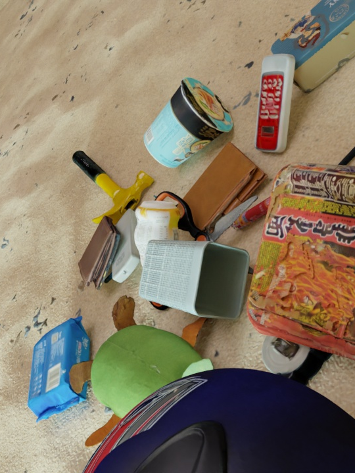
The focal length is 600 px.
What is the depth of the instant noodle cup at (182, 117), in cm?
98.6
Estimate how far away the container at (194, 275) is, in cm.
76.9
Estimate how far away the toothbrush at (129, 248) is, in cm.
97.8
